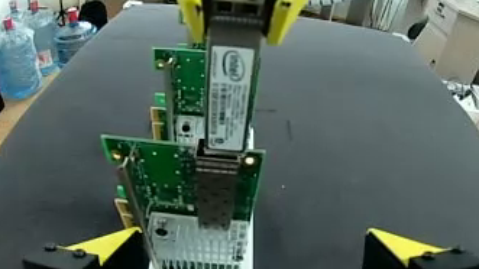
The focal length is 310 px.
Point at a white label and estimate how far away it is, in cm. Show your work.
Pixel: (230, 65)
Opposite edges: (220, 147), (232, 48)
Span in the image = √((232 - 220)² + (147 - 48)²) = 100 px
Physical span ≈ 3.2 cm
Depth = focal length × physical span / span in the image = 310 × 3.2 / 100 = 9.9 cm
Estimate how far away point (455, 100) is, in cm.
48.4
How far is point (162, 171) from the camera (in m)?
0.125
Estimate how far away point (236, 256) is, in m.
0.171
